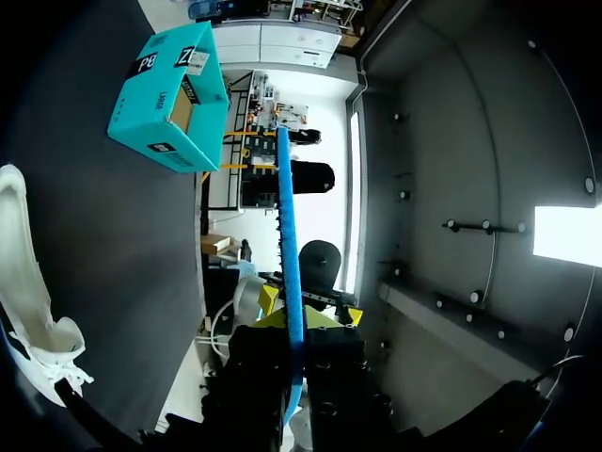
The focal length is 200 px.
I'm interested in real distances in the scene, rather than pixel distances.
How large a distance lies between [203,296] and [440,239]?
2.706 m

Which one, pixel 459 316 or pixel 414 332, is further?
pixel 414 332

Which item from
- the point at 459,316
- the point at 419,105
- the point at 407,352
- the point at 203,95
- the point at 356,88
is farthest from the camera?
the point at 356,88

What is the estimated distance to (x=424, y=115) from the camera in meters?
2.218

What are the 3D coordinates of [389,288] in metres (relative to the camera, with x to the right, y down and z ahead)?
(1.436, 0.915, 2.830)

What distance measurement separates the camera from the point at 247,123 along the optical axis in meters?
2.581

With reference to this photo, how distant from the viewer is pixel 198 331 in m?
2.516

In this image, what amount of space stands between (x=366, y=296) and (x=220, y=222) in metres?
2.735

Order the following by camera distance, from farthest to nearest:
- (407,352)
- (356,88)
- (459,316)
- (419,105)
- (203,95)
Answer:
(356,88)
(407,352)
(419,105)
(459,316)
(203,95)

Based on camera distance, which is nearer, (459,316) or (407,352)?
(459,316)

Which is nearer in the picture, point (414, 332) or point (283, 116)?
point (414, 332)

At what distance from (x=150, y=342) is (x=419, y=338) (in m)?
3.274

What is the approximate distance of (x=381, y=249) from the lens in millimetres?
3153

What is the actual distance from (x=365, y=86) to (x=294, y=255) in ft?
12.821

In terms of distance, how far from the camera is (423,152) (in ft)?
7.925

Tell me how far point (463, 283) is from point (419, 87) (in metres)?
2.977

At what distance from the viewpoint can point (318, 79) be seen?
270.4 cm

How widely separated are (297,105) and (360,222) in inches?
93.77

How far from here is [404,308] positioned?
2.386 m

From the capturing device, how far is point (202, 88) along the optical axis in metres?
0.473

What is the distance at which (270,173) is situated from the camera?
253.9cm

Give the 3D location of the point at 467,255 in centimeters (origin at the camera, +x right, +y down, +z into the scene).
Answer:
(194.7, 28.6, 166.8)

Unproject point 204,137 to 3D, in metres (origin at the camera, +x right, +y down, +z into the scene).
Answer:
(-0.336, -0.333, 0.592)
